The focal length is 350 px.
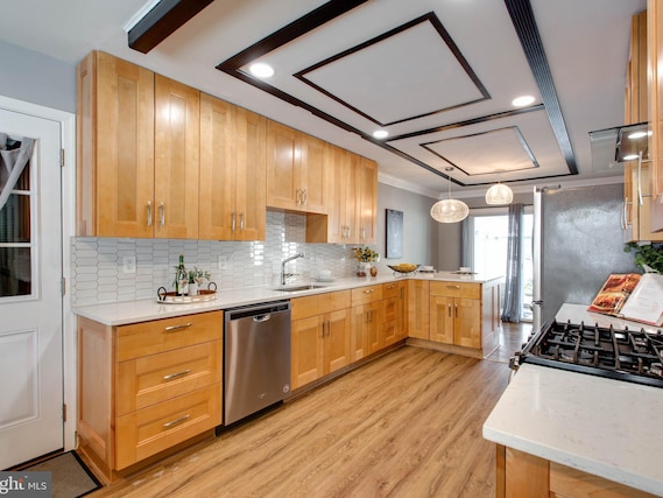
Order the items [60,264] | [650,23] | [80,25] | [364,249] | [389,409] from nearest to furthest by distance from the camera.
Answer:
[650,23]
[80,25]
[60,264]
[389,409]
[364,249]

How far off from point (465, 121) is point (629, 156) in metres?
1.97

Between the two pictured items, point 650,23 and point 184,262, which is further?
point 184,262

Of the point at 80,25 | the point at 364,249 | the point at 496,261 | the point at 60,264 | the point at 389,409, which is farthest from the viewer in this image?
the point at 496,261

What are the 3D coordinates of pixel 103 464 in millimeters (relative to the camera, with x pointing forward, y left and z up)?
(1959, 1253, -1186)

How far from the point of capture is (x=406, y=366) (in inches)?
144

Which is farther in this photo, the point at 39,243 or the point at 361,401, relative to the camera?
the point at 361,401

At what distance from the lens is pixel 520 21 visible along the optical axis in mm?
1653

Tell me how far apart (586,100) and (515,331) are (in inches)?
145

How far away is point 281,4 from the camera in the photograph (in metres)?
1.61

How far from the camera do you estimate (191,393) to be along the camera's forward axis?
2152 mm

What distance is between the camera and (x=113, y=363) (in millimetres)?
1858

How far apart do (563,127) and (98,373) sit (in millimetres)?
3956

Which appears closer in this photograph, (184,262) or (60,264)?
(60,264)

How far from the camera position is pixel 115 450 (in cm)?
186

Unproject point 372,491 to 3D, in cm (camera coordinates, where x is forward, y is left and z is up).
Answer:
(181, -22, -127)

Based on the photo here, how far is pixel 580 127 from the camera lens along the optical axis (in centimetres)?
306

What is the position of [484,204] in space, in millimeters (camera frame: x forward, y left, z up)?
(6103, -2733, 793)

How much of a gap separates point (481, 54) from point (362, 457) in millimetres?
2481

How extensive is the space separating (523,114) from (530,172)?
89.7 inches

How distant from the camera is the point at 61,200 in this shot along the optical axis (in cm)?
220

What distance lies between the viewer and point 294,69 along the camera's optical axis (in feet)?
7.22

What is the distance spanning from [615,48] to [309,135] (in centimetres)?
234
